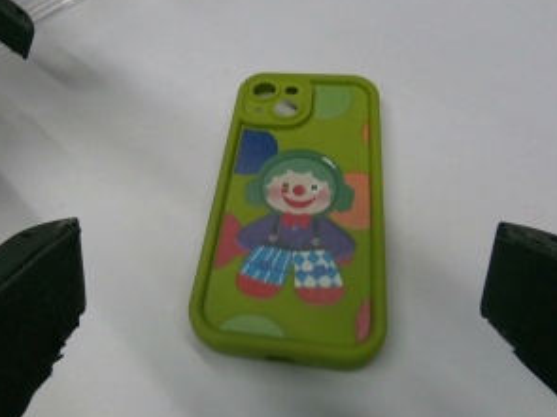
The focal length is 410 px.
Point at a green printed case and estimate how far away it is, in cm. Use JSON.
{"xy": [287, 304], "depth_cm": 15.8}
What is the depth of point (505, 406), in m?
0.140
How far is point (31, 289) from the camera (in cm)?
6.9
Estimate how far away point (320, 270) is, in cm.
16.4
